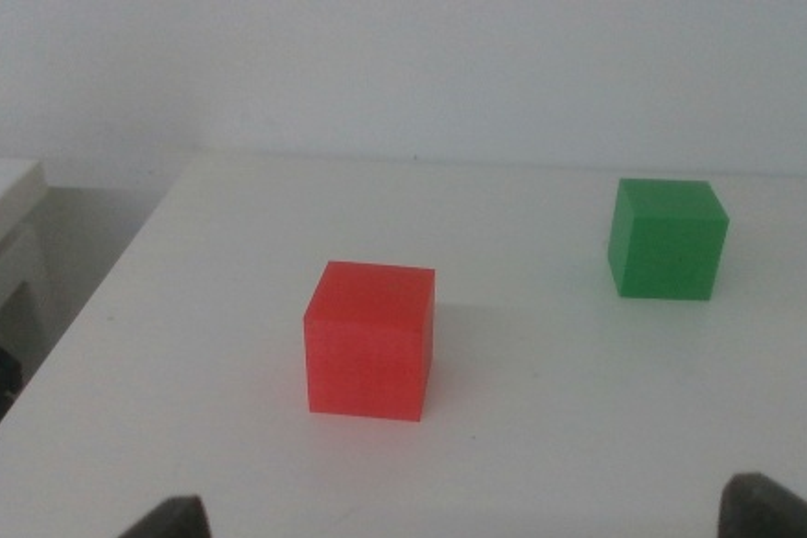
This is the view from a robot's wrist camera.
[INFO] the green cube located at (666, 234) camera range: 0.454 m
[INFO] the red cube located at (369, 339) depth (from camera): 0.357 m
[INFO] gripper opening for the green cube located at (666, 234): 0.063 m
